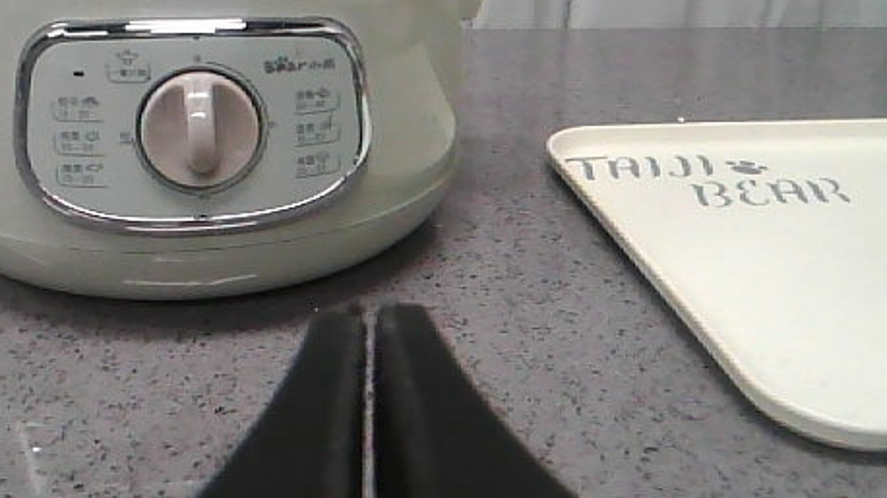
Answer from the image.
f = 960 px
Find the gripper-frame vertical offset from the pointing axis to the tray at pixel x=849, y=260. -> down by 0.132 m
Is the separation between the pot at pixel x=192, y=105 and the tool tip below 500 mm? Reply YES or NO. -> YES
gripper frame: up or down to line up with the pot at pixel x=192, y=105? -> down
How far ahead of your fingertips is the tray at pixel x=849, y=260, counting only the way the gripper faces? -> around 0.261 m
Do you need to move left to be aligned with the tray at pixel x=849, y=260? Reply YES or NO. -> NO
